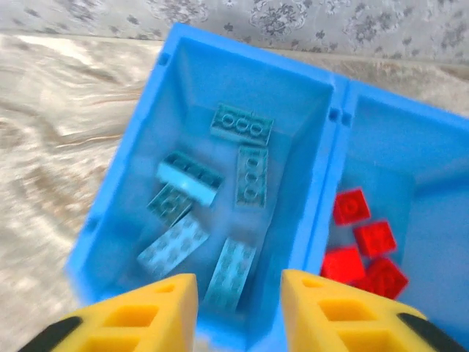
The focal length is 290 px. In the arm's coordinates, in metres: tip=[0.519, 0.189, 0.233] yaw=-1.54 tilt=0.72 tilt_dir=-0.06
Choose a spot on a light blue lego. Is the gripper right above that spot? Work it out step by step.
Light blue lego: pixel (235, 260)
Going straight down, the gripper lands at: (223, 267)
Gap right in the image ≈ 0.012 m
Gap up in the image ≈ 0.007 m
Image right, in the arm's axes = (cos(yaw), sin(yaw)) = (cos(-1.54), sin(-1.54)) = (0.031, -1.000)
Image up, in the arm's axes = (-sin(yaw), cos(yaw)) = (1.000, 0.031)
Move = gap right × image right + gap up × image up = 0.012 × (0.031, -1.000) + 0.007 × (1.000, 0.031) = (0.007, -0.012) m
Target = tip + move = (0.519, 0.189) + (0.007, -0.012) = (0.526, 0.177) m
Length of the move = √(0.007² + (-0.012)²) = 0.014 m
Lined up (within 0.02 m)? 0.014 < 0.02, so yes
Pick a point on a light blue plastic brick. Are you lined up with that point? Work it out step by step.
Light blue plastic brick: pixel (239, 126)
Going straight down, the gripper lands at: (223, 267)
Gap right in the image ≈ 0.020 m
Gap up in the image ≈ 0.148 m
Image right, in the arm's axes = (cos(yaw), sin(yaw)) = (cos(-1.54), sin(-1.54)) = (0.031, -1.000)
Image up, in the arm's axes = (-sin(yaw), cos(yaw)) = (1.000, 0.031)
Move = gap right × image right + gap up × image up = 0.020 × (0.031, -1.000) + 0.148 × (1.000, 0.031) = (0.149, -0.015) m
Target = tip + move = (0.519, 0.189) + (0.149, -0.015) = (0.668, 0.174) m
Length of the move = √(0.149² + (-0.015)²) = 0.150 m
Lined up (within 0.02 m)? 0.150 ≥ 0.02, so no
